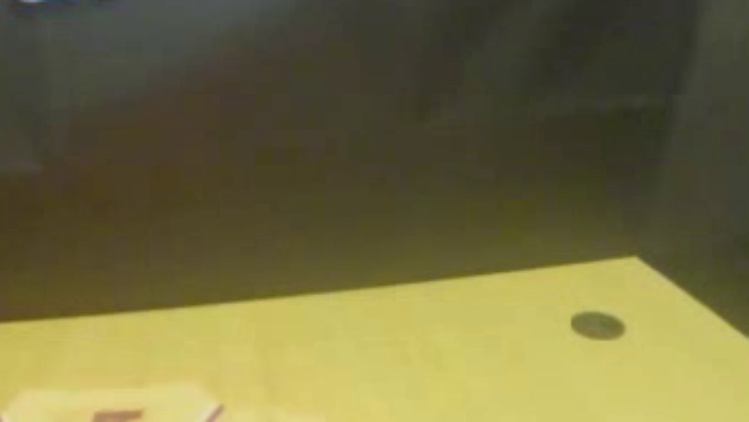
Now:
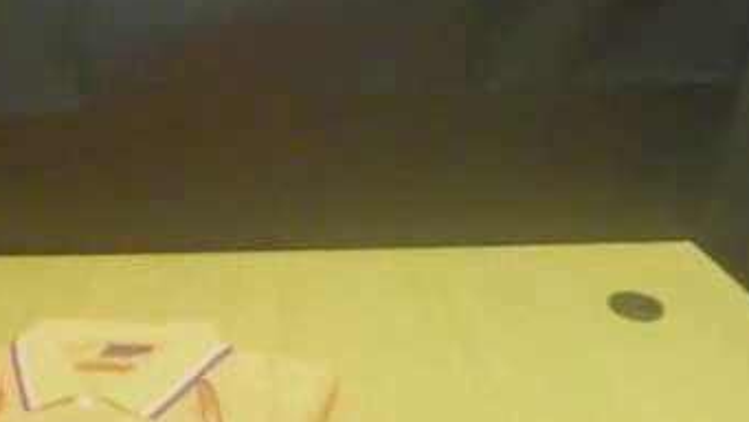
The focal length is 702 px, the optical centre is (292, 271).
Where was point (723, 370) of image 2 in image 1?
[690, 379]
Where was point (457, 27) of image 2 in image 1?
[410, 69]
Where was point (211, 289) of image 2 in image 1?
[186, 342]
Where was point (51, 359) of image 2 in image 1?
out of view
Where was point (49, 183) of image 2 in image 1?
[7, 245]
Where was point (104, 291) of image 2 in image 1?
[77, 352]
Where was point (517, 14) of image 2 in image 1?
[466, 53]
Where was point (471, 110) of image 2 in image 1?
[424, 149]
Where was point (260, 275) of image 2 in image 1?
[230, 325]
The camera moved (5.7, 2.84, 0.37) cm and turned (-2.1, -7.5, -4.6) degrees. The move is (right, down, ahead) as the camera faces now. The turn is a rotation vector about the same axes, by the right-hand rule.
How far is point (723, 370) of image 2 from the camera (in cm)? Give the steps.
Same point in image 1: (690, 379)
Lens distortion: too large to triangulate
Estimated depth ~ 50.1 cm
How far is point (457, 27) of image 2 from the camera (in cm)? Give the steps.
Same point in image 1: (410, 69)
Lens distortion: too large to triangulate
Estimated depth ~ 59.7 cm
